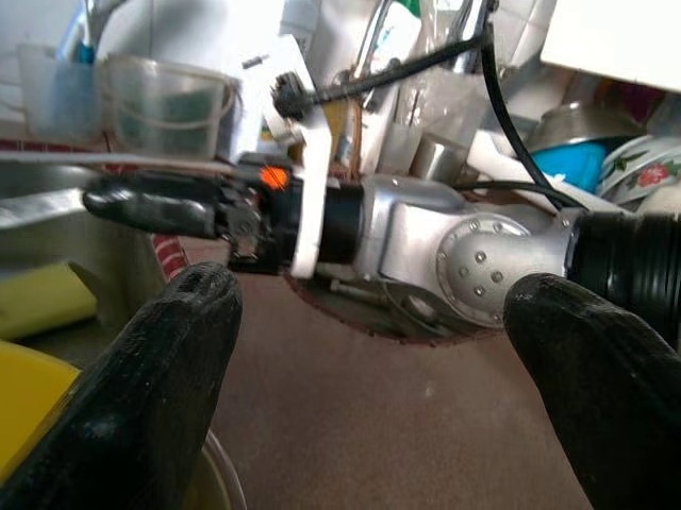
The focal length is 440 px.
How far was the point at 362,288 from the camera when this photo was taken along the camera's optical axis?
614mm

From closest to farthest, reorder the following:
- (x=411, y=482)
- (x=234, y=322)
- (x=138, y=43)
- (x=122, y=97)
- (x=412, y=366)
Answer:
(x=234, y=322) → (x=411, y=482) → (x=412, y=366) → (x=122, y=97) → (x=138, y=43)

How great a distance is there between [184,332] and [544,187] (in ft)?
0.743

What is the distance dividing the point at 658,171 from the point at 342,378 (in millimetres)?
570

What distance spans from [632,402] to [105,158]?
0.464 metres

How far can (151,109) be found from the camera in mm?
410

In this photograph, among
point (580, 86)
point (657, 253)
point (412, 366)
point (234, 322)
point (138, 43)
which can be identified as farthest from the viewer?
point (580, 86)

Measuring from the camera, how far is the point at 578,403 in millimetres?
76

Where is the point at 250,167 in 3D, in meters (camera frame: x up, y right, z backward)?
(0.039, -0.043, -0.196)

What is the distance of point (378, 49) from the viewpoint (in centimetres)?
57.7

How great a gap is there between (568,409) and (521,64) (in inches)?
29.50

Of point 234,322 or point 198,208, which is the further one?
point 198,208

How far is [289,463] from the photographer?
0.607 feet

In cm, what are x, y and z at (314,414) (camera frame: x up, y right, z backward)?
(-8.2, -1.5, -21.2)

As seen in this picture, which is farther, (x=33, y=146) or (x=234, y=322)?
(x=33, y=146)

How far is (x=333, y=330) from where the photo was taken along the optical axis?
0.277 m

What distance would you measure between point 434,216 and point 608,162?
57.4cm

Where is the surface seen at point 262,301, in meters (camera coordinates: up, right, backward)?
(-0.033, -0.054, -0.285)

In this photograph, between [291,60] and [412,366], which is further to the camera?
[412,366]

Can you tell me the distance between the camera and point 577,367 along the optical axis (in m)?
0.076

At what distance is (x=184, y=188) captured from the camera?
195 mm

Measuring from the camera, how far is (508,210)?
0.205 meters

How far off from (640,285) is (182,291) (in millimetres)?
170
